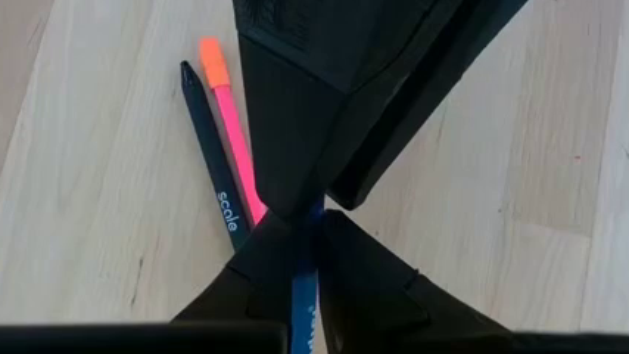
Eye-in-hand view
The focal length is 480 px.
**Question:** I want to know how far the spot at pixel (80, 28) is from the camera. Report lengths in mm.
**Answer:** 217 mm

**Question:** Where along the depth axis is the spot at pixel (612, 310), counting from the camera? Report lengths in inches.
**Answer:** 9.6 in

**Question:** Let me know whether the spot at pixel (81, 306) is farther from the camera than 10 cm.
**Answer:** Yes

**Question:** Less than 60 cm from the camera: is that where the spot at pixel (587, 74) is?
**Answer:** Yes

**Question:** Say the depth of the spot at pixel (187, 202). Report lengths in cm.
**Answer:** 21.8 cm

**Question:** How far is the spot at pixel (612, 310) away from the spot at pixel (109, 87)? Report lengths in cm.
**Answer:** 26.2 cm

